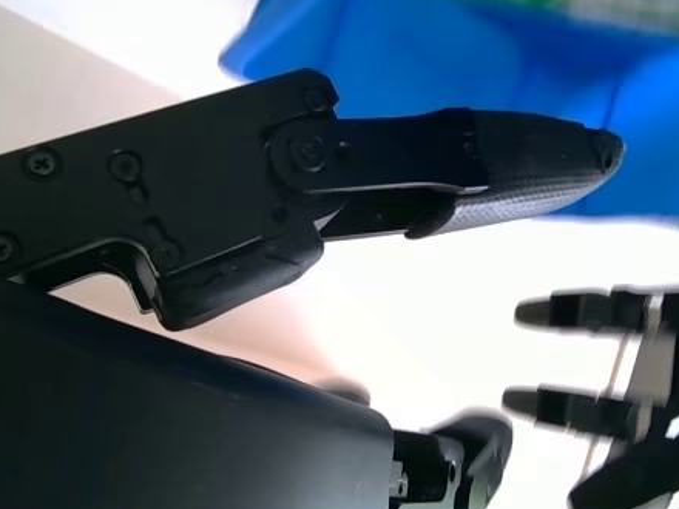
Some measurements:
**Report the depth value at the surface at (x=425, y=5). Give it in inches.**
Somewhere near 9.4 inches.

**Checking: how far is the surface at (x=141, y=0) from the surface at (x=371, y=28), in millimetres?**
About 160 millimetres, straight-line.

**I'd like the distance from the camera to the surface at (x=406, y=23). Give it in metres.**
I'd say 0.237 metres.

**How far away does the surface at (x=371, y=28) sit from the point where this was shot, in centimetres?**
Depth: 23.3 centimetres.

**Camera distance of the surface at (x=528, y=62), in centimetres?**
About 25.2 centimetres.

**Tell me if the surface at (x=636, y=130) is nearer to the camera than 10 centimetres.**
Nope

